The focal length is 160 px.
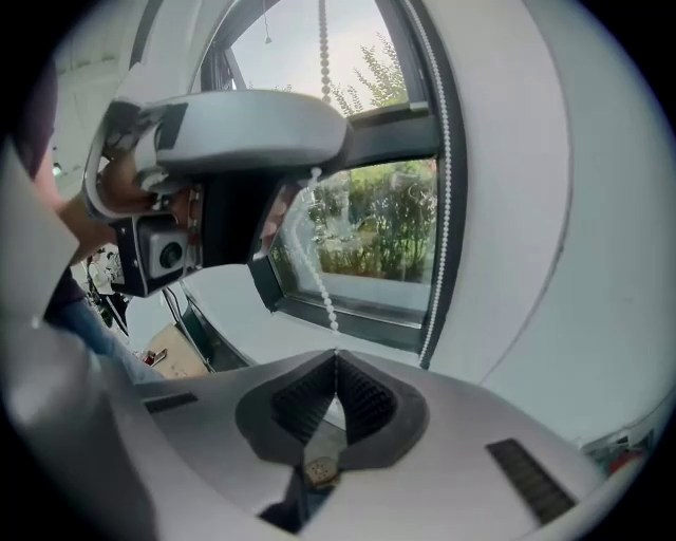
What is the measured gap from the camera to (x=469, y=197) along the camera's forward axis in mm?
193

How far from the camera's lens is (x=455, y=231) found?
0.238 metres

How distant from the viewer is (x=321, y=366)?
88mm

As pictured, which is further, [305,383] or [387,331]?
[387,331]

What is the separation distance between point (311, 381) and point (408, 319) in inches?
24.00

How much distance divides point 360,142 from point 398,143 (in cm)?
7.9

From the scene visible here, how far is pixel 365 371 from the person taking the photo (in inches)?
3.02

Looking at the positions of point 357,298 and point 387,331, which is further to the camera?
point 357,298

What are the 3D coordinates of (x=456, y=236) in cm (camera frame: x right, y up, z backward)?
(20.2, 6.2, -24.0)

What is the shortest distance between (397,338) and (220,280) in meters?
0.749

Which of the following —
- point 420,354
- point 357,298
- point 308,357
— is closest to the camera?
point 308,357

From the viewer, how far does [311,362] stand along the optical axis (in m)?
0.086

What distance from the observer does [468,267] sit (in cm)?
21.0

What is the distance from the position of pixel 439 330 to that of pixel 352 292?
470 millimetres

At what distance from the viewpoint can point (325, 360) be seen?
0.093m

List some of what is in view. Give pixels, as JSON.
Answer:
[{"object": "blind", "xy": [445, 169]}, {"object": "chain", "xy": [330, 305]}]

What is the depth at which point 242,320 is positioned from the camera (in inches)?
26.06

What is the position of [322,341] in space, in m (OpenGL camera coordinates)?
(-0.078, -0.291, -0.623)
